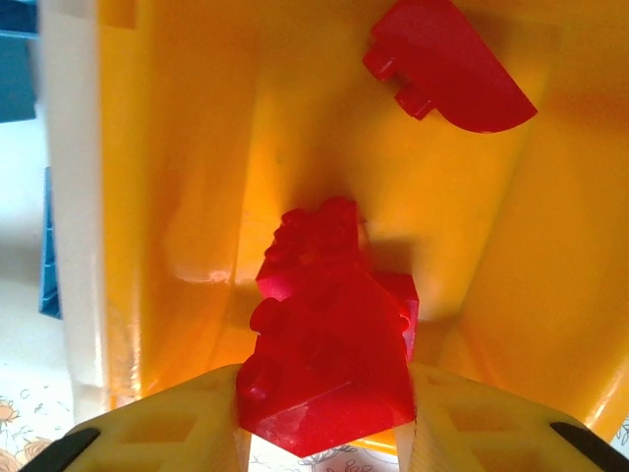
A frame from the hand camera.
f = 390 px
<question>Depth check: is the red brick at pixel [329, 364] in front of point [472, 154] from the camera's point of view? (Y/N)</question>
<answer>Y.</answer>
<question>Depth check: is point [157, 211] in front of point [338, 46] from the camera's point of view? (Y/N)</question>
<answer>Y.</answer>
<question>Depth check: is point [276, 254] in front of point [194, 57] from the camera's point of view? (Y/N)</question>
<answer>N.</answer>
<question>Depth of point [504, 355] from the viewer? Use inches. No need to be exact.</question>
<answer>5 inches.</answer>
<question>Depth estimate for point [34, 107], please. Use inches. No need to be exact.</question>
<answer>6 inches.</answer>
<question>What's the straight distance from the red brick at pixel [329, 364] over to point [157, 211]? Use inches. No need to be exact.</question>
<answer>2 inches.</answer>
